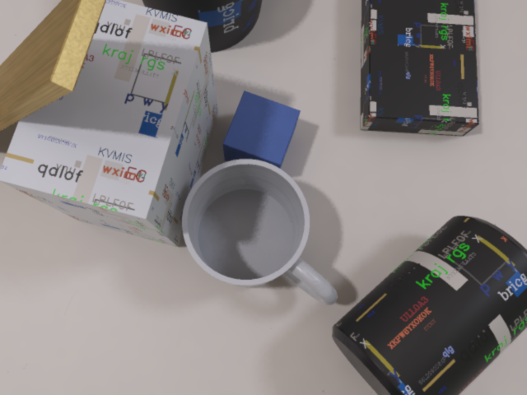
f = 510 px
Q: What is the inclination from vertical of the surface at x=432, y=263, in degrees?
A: 38°
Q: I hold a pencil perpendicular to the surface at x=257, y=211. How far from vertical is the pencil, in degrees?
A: 0°
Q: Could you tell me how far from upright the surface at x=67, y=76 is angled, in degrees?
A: 53°
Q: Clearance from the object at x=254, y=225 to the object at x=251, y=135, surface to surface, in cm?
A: 1 centimeter
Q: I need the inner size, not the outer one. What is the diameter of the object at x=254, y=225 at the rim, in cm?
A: 7 centimeters
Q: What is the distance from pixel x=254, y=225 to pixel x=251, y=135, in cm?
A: 6 centimeters
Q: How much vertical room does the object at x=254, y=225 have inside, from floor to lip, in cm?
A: 6 centimeters
